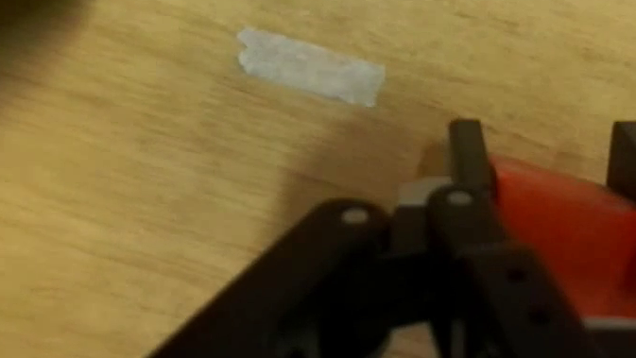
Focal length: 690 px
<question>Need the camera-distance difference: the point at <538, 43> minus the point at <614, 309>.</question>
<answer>I'd say 5.4 cm.</answer>
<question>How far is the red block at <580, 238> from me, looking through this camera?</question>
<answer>Depth: 13.8 cm.</answer>
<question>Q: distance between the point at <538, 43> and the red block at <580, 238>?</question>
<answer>Approximately 7.5 cm.</answer>
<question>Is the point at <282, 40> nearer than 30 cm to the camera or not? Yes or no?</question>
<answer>Yes</answer>
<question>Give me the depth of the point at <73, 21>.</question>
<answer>About 19.8 cm.</answer>
